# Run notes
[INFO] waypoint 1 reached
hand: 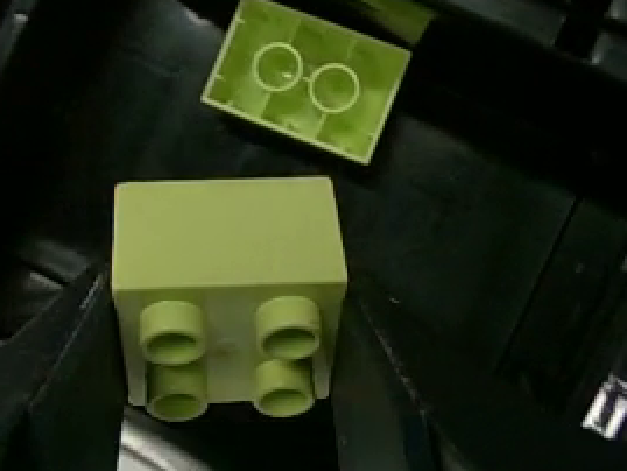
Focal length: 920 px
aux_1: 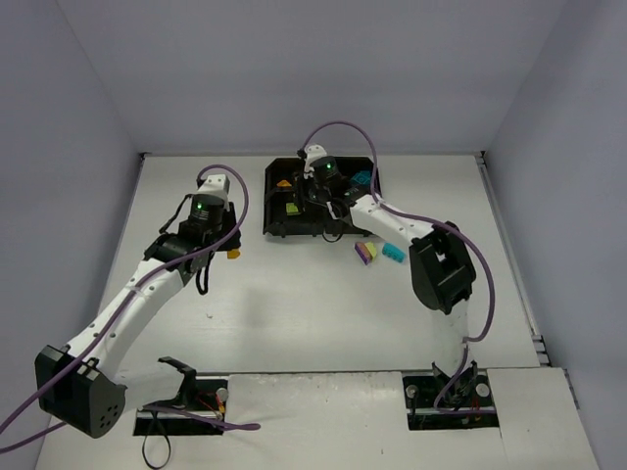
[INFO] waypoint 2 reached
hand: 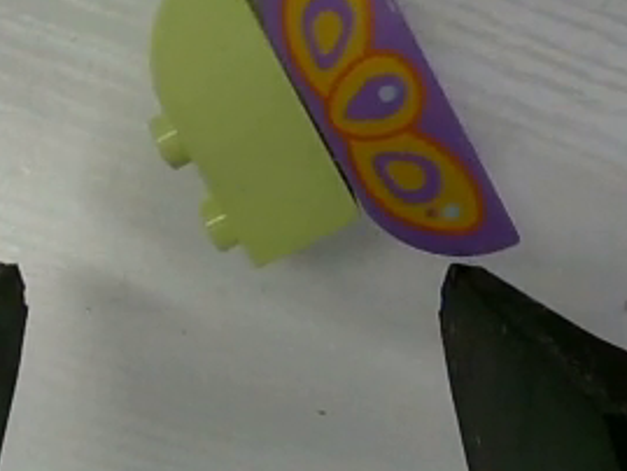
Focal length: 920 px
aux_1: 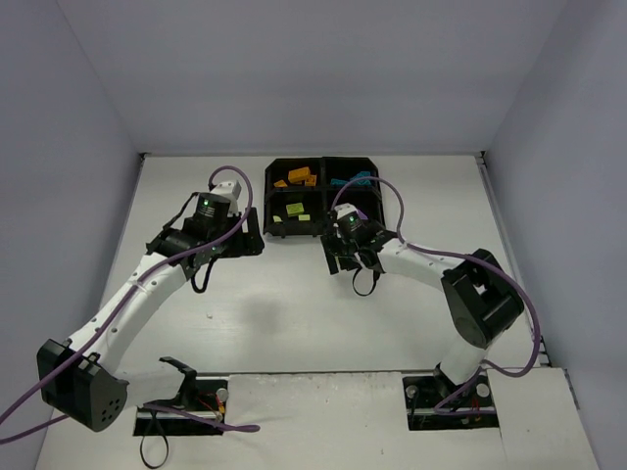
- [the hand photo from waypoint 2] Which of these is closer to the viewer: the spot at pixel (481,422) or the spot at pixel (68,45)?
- The spot at pixel (481,422).
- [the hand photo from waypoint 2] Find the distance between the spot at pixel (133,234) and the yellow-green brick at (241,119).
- Around 1.5 in.
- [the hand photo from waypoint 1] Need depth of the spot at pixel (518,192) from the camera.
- Around 10.2 in.
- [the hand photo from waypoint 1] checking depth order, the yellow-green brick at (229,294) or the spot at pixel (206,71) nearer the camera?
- The yellow-green brick at (229,294).
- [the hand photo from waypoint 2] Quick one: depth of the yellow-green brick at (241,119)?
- Around 5.9 in.
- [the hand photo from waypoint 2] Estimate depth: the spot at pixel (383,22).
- Around 5.4 in.
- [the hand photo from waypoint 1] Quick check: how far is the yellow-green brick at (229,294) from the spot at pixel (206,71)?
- Around 5.8 in.
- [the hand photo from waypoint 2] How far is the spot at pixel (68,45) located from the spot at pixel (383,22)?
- Around 2.4 in.
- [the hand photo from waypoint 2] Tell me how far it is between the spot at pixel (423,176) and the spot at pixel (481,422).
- Around 1.5 in.
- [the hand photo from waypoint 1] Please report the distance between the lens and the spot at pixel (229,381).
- Around 5.7 in.
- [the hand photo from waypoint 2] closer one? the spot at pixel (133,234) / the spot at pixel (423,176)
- The spot at pixel (423,176).
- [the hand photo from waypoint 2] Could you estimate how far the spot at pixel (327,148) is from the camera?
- Around 5.8 in.
